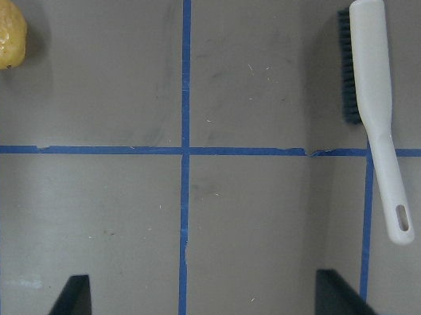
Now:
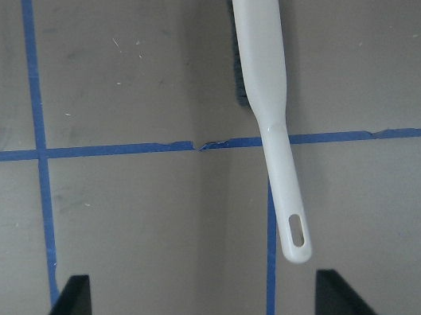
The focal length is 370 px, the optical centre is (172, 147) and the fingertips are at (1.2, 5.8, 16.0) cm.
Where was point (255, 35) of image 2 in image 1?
[370, 64]
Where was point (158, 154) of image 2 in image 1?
[277, 157]
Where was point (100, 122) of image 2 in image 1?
[233, 129]
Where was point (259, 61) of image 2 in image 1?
[372, 84]
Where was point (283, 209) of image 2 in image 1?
[391, 200]
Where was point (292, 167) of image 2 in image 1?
[397, 169]
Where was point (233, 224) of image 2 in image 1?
[334, 219]
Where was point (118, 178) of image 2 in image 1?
[243, 174]
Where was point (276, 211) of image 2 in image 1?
[384, 202]
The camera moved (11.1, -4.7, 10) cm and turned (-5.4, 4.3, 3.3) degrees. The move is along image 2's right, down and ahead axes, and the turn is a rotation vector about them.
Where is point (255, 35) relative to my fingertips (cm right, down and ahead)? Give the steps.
Same point in image 1: (370, 64)
Lens distortion: small
Corrected for the turn = (370, 64) rotated by (5.4, -4.3, -3.3) degrees = (334, 20)
Parallax in x = 334 - 255 = 79 px
Pixels from centre = 334 - 172 = 162 px
Depth = (focal length · move right - pixels from centre · move ahead) / parallax = (370 · 11.1 - 162 · 10) / 79 = (4107 - 1620) / 79 = 2487 / 79 = 31.5 cm
Right of the camera = (x - centre x) · depth / focal length = (255 - 172) · 31.5 / 370 = 7.1 cm
Down from the camera = (y - centre y) · depth / focal length = (35 - 147) · 31.5 / 370 = -9.5 cm
From the fingertips = (right, down, depth) - fingertips = (7.1, -9.5, 31.5) - (1.2, 5.8, 16.0) = (5.9, -15.3, 15.5) cm
If I closed now, would that point be between the fingertips? no
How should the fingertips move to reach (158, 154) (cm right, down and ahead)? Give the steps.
Same point in image 1: (277, 157)
Lens distortion: small
Corrected for the turn = (277, 157) rotated by (5.4, -4.3, -3.3) degrees = (247, 117)
Parallax in x = 247 - 158 = 89 px
Pixels from centre = 247 - 172 = 75 px
Depth = (focal length · move right - pixels from centre · move ahead) / parallax = (370 · 11.1 - 75 · 10) / 89 = (4107 - 750) / 89 = 3357 / 89 = 37.7 cm
Right of the camera = (x - centre x) · depth / focal length = (158 - 172) · 37.7 / 370 = -1.4 cm
Down from the camera = (y - centre y) · depth / focal length = (154 - 147) · 37.7 / 370 = 0.7 cm
From the fingertips = (right, down, depth) - fingertips = (-1.4, 0.7, 37.7) - (1.2, 5.8, 16.0) = (-2.6, -5.1, 21.7) cm
If I closed now, would that point be between the fingertips? no
